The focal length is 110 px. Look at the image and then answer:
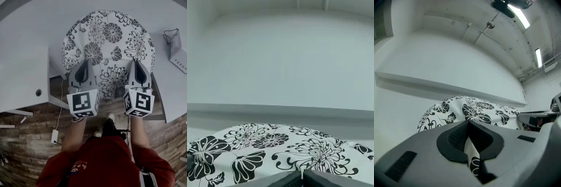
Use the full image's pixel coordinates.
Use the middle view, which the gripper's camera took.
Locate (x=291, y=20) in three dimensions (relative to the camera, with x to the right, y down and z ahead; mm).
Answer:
(37, -314, 465)

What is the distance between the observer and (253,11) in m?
0.49

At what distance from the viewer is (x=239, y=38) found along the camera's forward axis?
472 mm

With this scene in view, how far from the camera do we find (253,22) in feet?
1.58

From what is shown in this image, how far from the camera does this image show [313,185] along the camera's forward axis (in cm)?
6.8

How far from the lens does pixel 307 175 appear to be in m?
0.08

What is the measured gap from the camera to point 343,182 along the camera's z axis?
5.9 cm

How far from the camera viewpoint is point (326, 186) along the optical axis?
2.26 inches

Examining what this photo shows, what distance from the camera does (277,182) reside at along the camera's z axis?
0.232 feet
